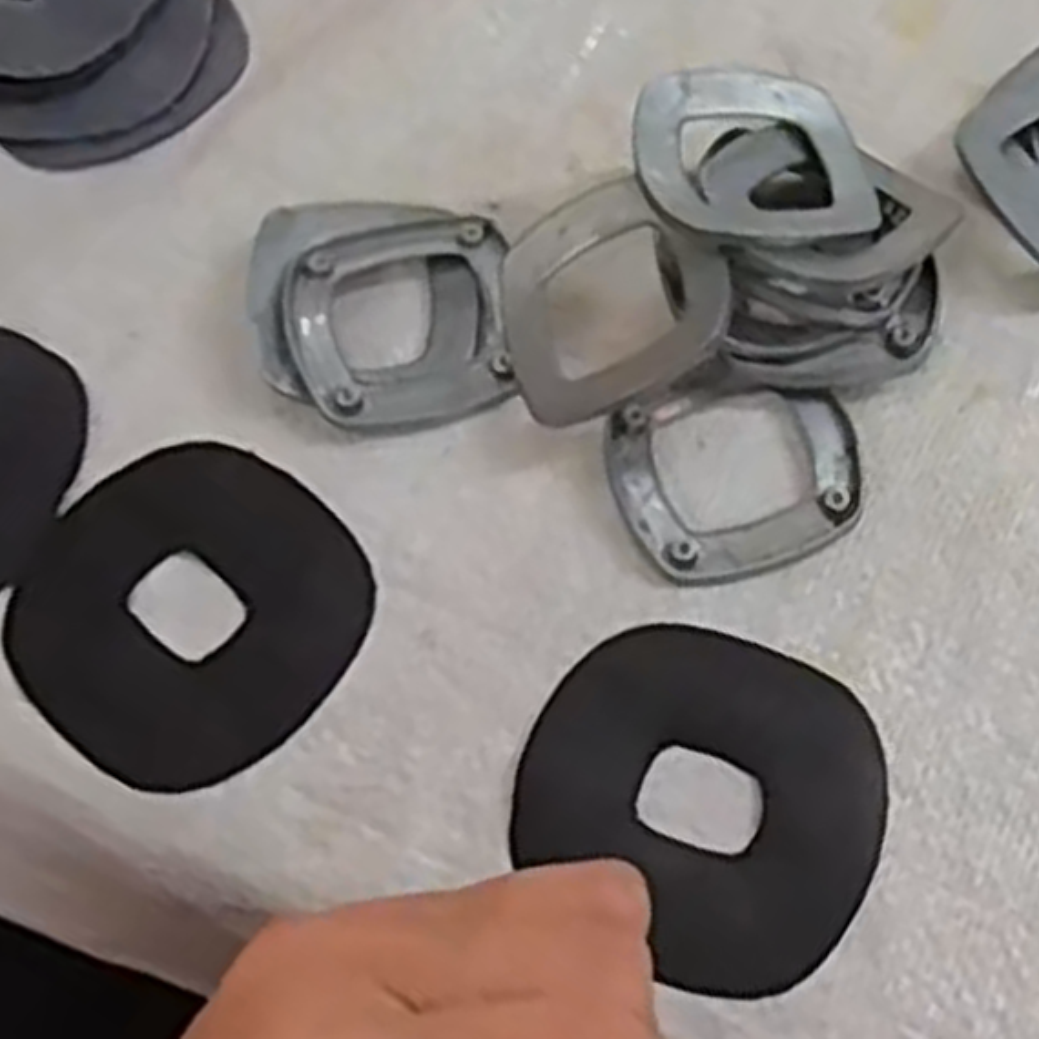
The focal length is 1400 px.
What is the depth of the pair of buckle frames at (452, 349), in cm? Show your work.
Endpoints: (249, 317), (498, 317)
Physical span ≈ 6.6 cm
Span in the image = 498 - 249 = 249 px
Depth = focal length · physical span / span in the image = 1400 · 6.6 / 249 = 37.1 cm
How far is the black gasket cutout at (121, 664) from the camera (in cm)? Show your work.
Endpoints: (68, 742), (315, 495)
Physical span ≈ 8.4 cm
Span in the image = √((315 - 68)² + (742 - 495)²) = 349 px
Depth = focal length · physical span / span in the image = 1400 · 8.4 / 349 = 33.7 cm
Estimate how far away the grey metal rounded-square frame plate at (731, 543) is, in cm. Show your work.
Endpoints: (606, 476), (861, 476)
Physical span ≈ 6.4 cm
Span in the image = 861 - 606 = 255 px
Depth = focal length · physical span / span in the image = 1400 · 6.4 / 255 = 35.1 cm
